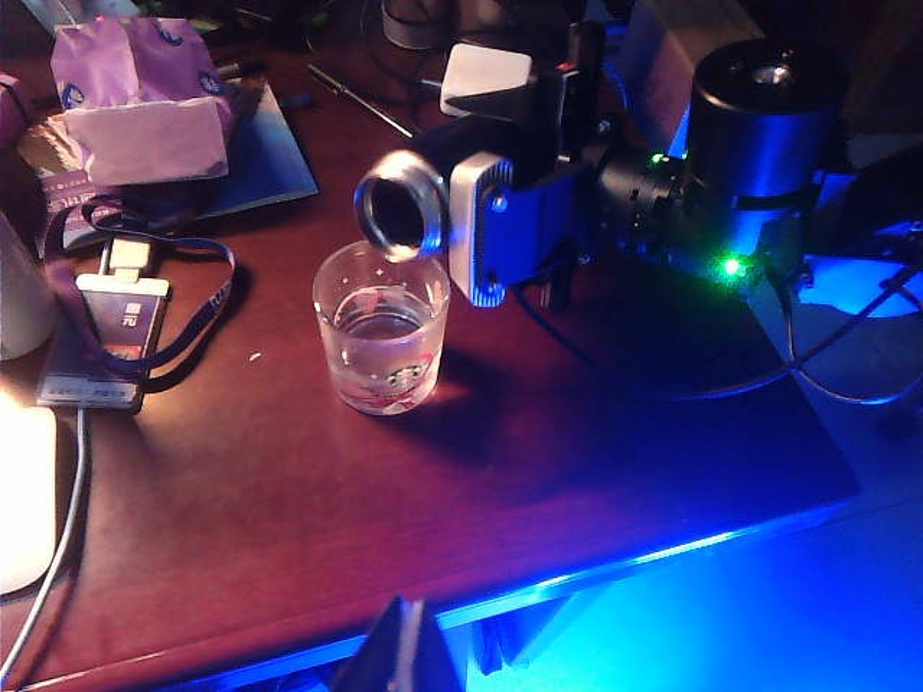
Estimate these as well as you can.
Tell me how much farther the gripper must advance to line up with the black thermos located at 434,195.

25.0 cm more.

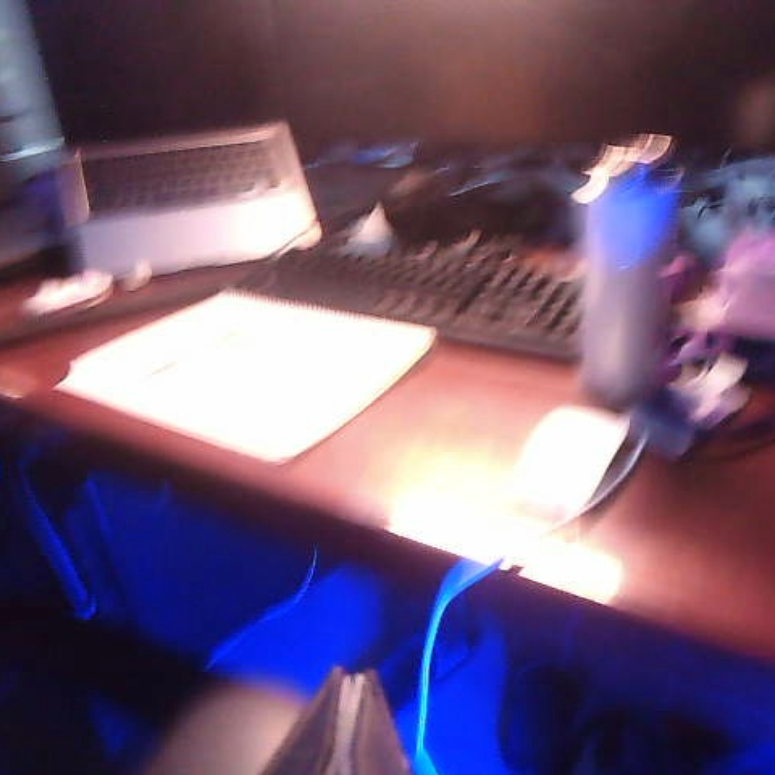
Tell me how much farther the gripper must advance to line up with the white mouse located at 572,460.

36.0 cm more.

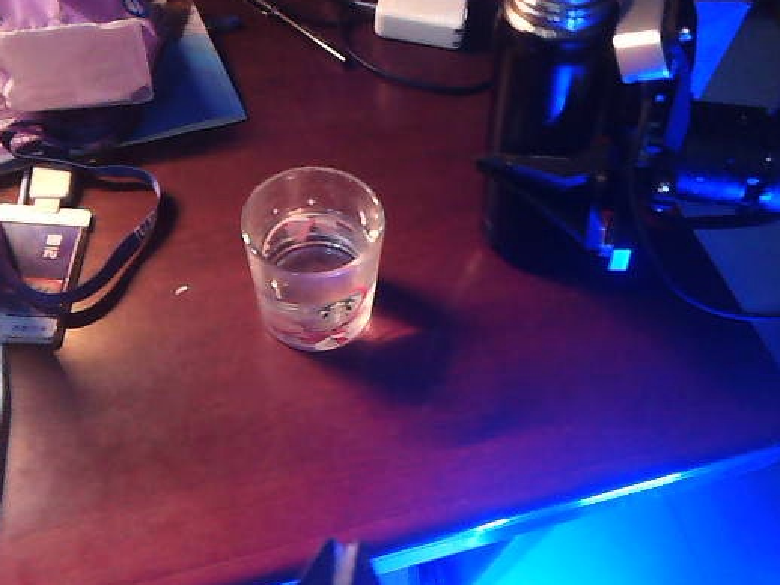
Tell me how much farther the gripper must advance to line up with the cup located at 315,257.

31.9 cm more.

